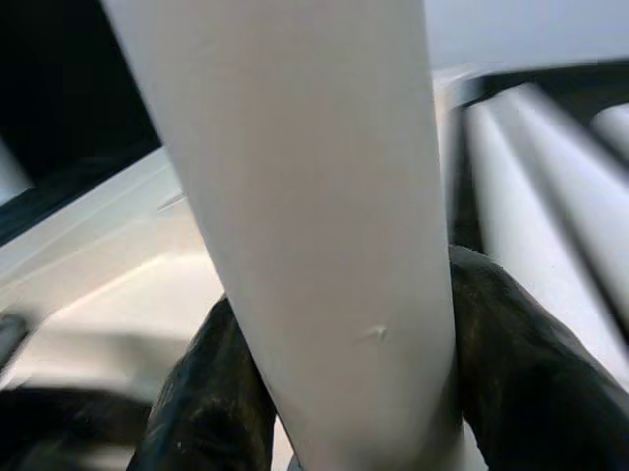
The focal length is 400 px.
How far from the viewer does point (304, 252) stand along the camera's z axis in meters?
0.05

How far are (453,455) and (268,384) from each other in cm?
3.4

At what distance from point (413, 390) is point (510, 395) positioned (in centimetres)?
1.4

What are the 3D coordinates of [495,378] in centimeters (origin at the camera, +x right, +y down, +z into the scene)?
(2.8, 2.3, 6.1)

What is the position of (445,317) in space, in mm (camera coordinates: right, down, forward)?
(20, 13, 60)

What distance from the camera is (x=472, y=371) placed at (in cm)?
6.6

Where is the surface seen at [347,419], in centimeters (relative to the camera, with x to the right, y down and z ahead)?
(0.5, 3.0, 6.3)

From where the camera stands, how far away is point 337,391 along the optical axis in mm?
60

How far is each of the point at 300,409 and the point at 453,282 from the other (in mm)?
32

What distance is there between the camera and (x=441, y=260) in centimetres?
5.7

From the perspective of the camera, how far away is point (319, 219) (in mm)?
51

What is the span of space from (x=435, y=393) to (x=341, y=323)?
2.2cm

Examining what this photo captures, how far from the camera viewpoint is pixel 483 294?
0.07 m

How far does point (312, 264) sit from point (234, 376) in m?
0.02

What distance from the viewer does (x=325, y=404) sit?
62 mm

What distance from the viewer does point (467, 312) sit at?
0.214ft

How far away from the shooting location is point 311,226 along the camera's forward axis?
52 mm
